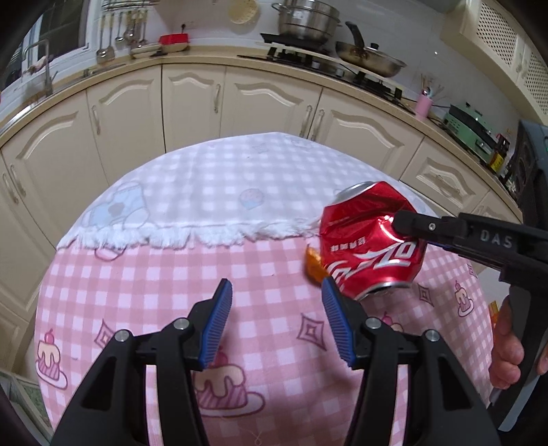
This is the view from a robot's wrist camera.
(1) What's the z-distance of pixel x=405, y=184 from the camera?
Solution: 729 millimeters
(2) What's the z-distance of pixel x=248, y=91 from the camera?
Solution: 715 millimeters
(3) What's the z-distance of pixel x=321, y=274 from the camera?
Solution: 168 millimeters
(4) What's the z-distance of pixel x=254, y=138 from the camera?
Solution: 314 millimeters
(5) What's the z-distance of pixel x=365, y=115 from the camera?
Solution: 623 millimeters
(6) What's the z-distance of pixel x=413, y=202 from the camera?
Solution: 295 millimeters
